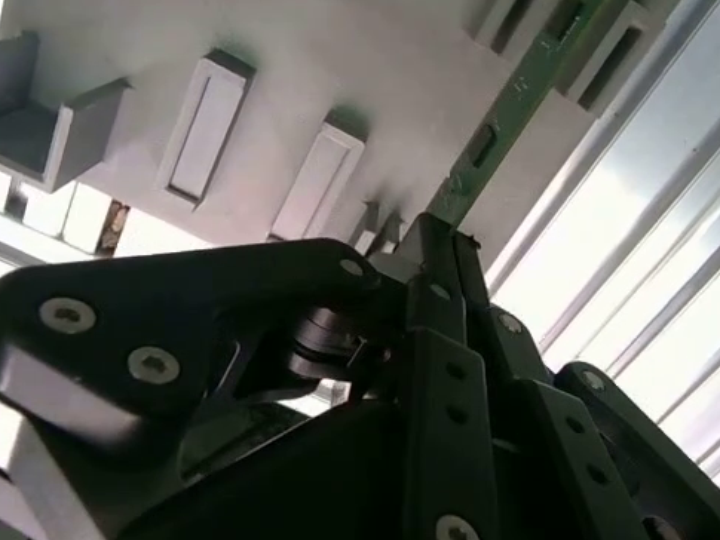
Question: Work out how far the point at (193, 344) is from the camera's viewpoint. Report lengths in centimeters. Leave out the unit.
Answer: 8.1

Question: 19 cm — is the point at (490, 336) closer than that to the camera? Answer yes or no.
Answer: Yes

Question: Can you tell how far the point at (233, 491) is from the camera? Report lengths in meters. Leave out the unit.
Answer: 0.068

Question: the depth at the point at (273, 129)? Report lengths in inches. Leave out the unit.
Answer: 9.1

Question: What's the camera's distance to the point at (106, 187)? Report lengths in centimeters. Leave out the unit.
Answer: 24.9

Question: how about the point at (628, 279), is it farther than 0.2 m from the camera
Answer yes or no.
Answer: Yes

